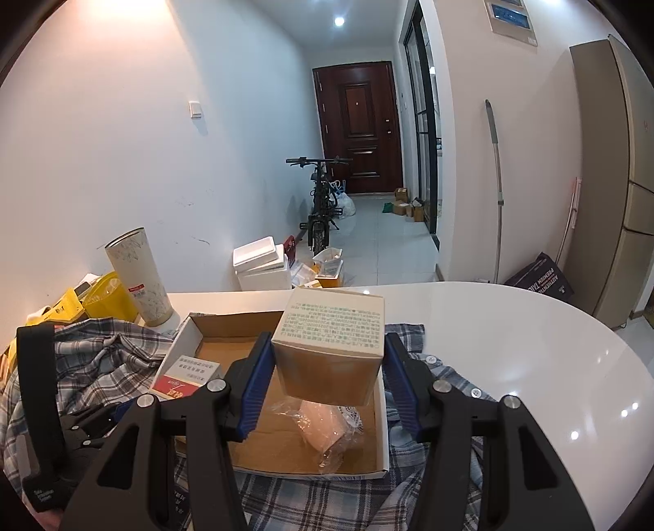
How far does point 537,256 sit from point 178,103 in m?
2.13

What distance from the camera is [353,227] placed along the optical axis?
2.67 meters

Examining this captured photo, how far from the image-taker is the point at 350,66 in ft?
9.19

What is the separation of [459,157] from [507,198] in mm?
357

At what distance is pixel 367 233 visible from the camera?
2.52 meters

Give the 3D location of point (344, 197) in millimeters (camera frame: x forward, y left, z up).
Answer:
(2796, -217, 863)

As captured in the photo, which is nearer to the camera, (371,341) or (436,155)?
(371,341)

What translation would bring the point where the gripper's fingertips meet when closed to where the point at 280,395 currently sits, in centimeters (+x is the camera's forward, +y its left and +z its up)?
(10.8, 4.9, -9.1)

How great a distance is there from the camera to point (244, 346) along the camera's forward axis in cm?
29.8

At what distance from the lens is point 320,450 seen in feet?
0.50

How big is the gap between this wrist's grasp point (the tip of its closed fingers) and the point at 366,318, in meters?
0.03

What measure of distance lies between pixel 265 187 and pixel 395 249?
1.20 m

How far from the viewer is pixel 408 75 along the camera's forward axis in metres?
2.10

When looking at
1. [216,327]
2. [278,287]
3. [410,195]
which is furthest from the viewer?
[410,195]

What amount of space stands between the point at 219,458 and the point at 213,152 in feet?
4.62

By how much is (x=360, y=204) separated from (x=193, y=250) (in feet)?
8.96

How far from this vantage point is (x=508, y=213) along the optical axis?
1.09 meters

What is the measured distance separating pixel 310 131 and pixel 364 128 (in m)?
0.95

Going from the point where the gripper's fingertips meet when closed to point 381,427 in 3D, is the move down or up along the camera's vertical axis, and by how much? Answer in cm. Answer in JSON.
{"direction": "down", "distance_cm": 8.0}

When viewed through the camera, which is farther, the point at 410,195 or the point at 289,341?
the point at 410,195

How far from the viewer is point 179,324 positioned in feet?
1.22

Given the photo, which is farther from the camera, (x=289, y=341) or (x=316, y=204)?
(x=316, y=204)

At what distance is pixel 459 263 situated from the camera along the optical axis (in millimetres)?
1329

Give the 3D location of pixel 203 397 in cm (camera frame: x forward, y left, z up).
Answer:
(6.7, 4.0, -4.0)

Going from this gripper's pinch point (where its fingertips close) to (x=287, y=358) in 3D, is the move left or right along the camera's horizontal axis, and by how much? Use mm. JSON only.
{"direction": "left", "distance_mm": 18}

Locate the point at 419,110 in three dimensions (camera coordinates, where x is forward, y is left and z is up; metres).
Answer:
(2.043, -0.957, 1.665)

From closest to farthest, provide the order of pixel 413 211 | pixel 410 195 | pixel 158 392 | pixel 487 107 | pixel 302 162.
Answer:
pixel 158 392 → pixel 487 107 → pixel 302 162 → pixel 413 211 → pixel 410 195
